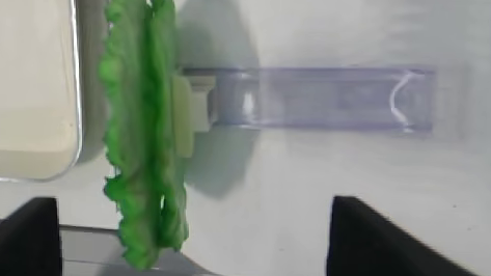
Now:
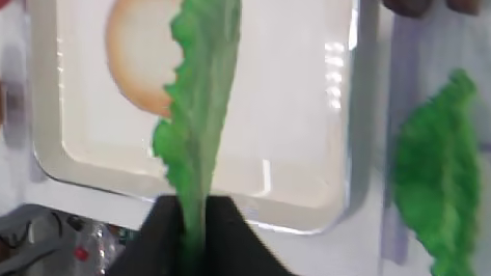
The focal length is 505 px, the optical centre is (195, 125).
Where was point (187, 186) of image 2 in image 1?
moved
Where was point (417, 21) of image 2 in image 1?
out of view
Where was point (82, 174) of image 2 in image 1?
out of view
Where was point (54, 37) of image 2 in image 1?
out of view
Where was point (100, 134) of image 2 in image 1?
out of view
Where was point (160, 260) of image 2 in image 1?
on the gripper
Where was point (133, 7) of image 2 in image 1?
out of view
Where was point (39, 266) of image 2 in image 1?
out of view
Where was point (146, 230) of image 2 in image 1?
on the gripper
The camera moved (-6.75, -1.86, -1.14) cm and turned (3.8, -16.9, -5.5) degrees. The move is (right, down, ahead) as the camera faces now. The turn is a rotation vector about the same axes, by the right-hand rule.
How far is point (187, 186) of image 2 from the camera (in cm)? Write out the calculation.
Match in image 1: it moved, so can't triangulate
Depth ≈ 10.5 cm
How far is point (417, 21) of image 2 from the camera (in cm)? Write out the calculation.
Match in image 1: out of view, so can't triangulate
Depth ≈ 29.0 cm
